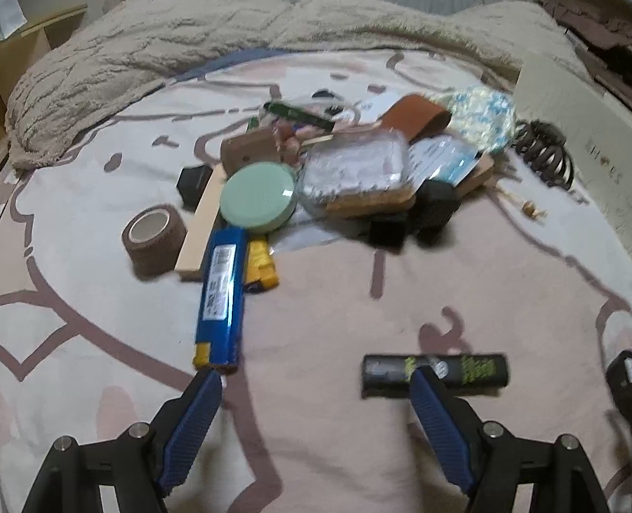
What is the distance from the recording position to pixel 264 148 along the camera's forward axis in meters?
0.19

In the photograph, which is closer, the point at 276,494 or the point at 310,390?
the point at 276,494

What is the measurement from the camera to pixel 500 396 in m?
0.12

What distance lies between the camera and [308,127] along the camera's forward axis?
19.9cm

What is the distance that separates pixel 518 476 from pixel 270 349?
0.401 ft

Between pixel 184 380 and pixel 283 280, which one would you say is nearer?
pixel 184 380

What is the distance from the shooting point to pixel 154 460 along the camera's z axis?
0.06 meters

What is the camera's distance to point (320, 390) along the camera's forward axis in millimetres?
126

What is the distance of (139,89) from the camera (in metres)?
0.34

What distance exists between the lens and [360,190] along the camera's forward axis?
166 mm

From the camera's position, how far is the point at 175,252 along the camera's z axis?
0.16 meters

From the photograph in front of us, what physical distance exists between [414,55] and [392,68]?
0.06 metres

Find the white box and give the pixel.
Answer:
[603,167]

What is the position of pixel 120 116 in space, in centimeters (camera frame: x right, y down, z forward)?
(-26.6, -20.4, 30.7)

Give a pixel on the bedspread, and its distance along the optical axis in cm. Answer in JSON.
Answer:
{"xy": [326, 300], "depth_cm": 15.8}

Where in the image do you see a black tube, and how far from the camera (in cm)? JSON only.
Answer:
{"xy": [457, 372], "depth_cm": 11.8}

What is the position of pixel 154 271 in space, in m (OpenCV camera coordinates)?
(-0.099, 0.007, 0.160)

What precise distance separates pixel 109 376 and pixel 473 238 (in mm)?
242

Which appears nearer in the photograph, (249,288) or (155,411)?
(155,411)

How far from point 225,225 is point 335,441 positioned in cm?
14.2
